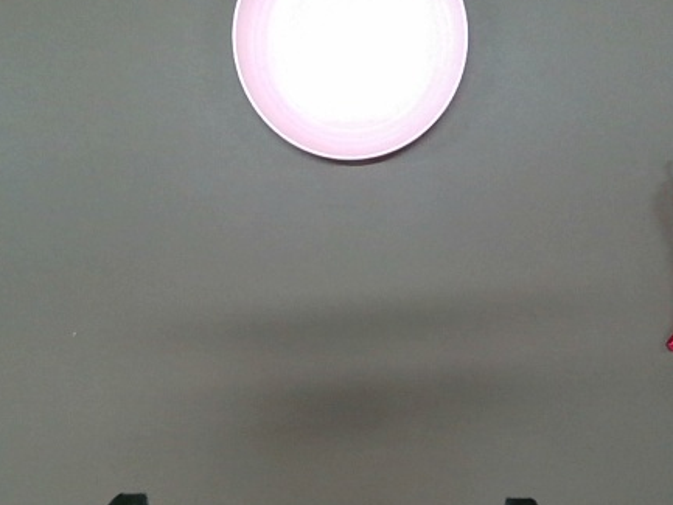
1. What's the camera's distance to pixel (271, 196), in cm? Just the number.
55.4
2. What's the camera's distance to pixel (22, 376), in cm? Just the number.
59.2
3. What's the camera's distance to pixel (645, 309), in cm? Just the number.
54.3
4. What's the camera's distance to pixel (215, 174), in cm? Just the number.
55.6
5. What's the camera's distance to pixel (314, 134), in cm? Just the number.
53.1
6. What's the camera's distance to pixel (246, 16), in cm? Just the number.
51.9
